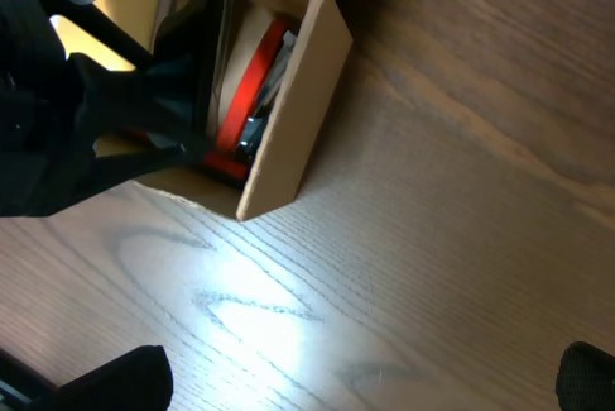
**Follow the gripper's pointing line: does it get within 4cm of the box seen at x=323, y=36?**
No.

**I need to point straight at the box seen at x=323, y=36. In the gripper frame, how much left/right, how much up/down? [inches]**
left by 0.9, up by 2.9

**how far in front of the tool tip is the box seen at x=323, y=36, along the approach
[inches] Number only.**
7.3

